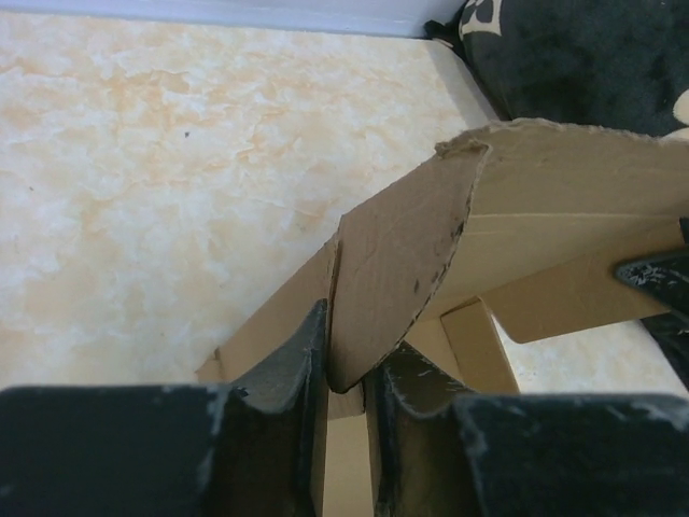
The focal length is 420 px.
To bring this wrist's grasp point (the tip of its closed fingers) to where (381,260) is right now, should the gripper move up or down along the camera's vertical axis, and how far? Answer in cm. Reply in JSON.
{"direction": "up", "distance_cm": 1.9}

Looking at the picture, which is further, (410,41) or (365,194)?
(410,41)

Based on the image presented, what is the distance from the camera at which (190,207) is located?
1.269 ft

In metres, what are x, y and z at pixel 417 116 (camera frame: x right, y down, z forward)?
(0.088, -0.187, 0.553)

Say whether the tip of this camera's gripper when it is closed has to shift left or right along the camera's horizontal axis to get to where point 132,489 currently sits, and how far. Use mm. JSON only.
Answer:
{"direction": "left", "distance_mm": 16}

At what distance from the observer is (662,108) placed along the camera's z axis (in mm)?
430

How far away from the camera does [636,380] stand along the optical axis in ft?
1.764

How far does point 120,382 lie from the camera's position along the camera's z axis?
0.316 m

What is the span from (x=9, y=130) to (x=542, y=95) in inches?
21.92

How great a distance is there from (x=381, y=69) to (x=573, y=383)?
1.520 feet

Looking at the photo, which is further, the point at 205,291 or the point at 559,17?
the point at 559,17

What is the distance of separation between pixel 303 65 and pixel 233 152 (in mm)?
162

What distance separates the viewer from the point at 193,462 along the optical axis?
0.031 m

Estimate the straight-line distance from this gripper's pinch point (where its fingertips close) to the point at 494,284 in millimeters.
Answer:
232

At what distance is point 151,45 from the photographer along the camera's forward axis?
432 mm

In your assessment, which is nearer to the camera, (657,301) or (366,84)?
(657,301)

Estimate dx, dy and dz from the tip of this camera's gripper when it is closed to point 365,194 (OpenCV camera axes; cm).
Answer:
(1.6, -9.2, 32.4)

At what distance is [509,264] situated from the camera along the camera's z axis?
282 mm

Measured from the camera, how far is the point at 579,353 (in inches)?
20.29

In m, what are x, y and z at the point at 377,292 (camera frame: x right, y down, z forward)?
(0.007, 0.008, 0.106)

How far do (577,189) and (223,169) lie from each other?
339mm

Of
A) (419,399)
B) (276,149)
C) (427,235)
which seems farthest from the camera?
(276,149)

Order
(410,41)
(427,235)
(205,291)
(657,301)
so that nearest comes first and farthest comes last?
(427,235) → (657,301) → (205,291) → (410,41)

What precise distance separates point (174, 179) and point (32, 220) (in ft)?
0.380

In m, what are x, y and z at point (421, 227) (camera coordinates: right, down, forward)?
(0.016, -0.007, 0.096)

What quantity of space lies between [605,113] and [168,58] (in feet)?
1.565

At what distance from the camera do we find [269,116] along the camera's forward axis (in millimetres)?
459
